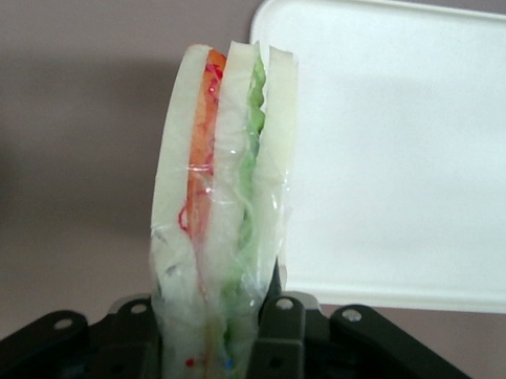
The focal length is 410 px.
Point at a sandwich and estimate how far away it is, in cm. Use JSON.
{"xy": [222, 208], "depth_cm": 11.6}
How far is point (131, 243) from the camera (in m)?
0.360
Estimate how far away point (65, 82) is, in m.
0.320
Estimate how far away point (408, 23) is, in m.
0.322
